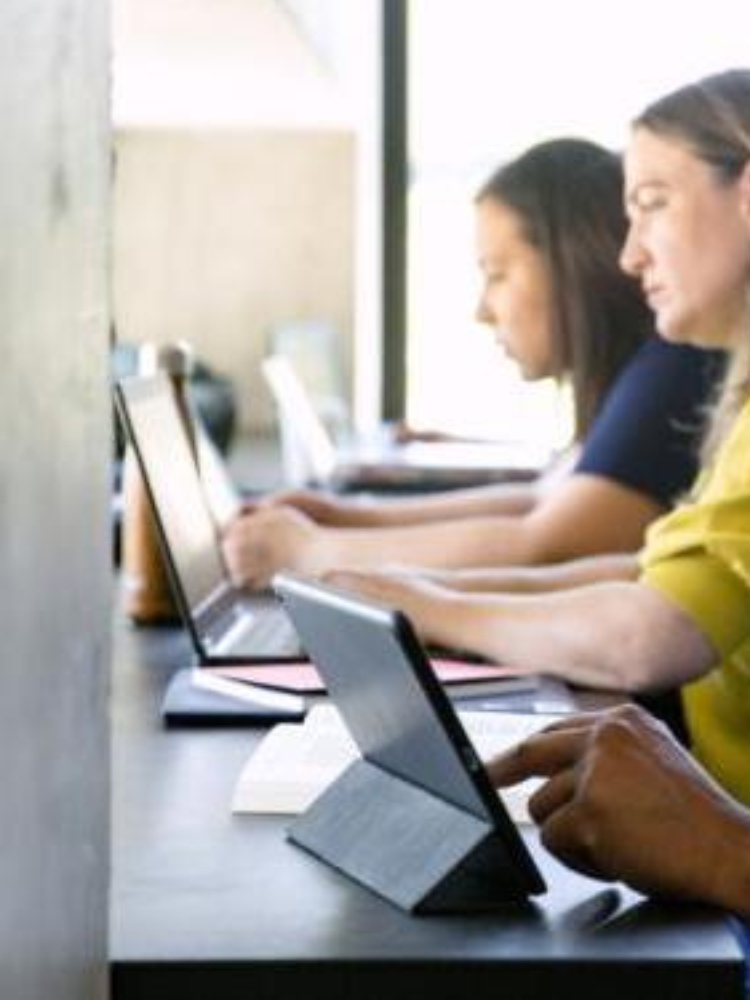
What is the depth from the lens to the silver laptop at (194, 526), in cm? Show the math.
Edges: (118, 380), (260, 662)
Physical size parallel to the image plane ≈ 30.1 cm
Apparent size = sqrt((260 - 118)^2 + (662 - 380)^2) = 316 px
Focal length ≈ 2420 px
Distance = focal length * physical size / apparent size = 2420 * 30.1 / 316 = 230.5 cm
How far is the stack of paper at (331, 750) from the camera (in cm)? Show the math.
Edges: (239, 772), (539, 783)
Physical size parallel to the image plane ≈ 19.4 cm
Apparent size = sqrt((539 - 239)^2 + (783 - 772)^2) = 300 px
Distance = focal length * physical size / apparent size = 2420 * 19.4 / 300 = 156.5 cm
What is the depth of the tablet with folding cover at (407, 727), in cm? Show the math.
Edges: (279, 577), (458, 913)
Physical size parallel to the image plane ≈ 20.0 cm
Apparent size = sqrt((458 - 279)^2 + (913 - 577)^2) = 381 px
Distance = focal length * physical size / apparent size = 2420 * 20.0 / 381 = 127.0 cm
